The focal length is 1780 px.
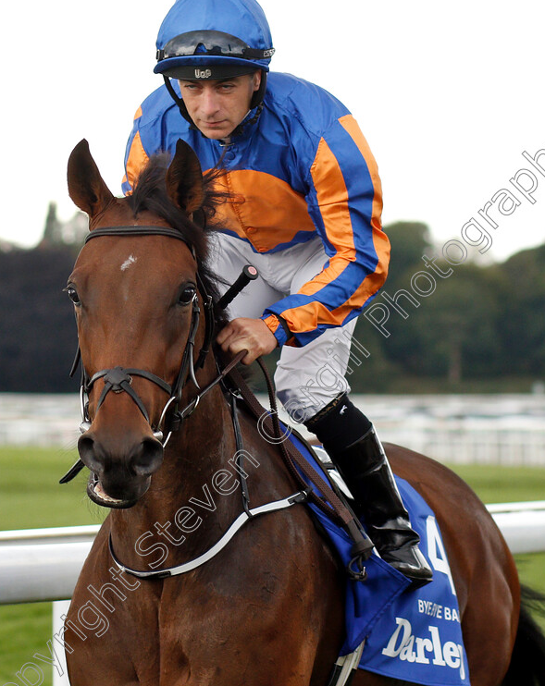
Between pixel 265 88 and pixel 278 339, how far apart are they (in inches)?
37.2

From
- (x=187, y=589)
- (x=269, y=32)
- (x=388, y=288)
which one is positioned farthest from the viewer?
(x=388, y=288)

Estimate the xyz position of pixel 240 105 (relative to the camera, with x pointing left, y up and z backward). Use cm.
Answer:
(9, 68, -505)

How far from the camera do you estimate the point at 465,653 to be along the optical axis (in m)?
6.24

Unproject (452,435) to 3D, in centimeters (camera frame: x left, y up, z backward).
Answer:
(-361, -186, -3551)

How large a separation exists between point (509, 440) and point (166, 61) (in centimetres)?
3124

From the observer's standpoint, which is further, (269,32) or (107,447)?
(269,32)

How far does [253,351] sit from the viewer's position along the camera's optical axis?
14.6ft

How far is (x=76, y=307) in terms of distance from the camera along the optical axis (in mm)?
3882

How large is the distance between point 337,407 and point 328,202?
0.64 m

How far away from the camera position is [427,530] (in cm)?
587

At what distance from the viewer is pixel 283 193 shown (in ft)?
17.7

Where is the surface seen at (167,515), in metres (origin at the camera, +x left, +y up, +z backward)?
(0.25, -0.42, -4.28)

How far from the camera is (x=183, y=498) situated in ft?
14.2

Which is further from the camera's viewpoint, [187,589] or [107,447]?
[187,589]

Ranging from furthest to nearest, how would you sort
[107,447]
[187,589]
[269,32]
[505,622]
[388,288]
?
[388,288], [505,622], [269,32], [187,589], [107,447]

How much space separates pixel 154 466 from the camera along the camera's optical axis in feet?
11.6

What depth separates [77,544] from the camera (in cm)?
598

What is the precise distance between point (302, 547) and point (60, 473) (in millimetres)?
25665

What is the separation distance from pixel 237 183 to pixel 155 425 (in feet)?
5.73

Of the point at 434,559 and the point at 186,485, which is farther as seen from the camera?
the point at 434,559

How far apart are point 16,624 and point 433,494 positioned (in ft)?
18.0

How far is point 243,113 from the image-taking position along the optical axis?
16.8ft
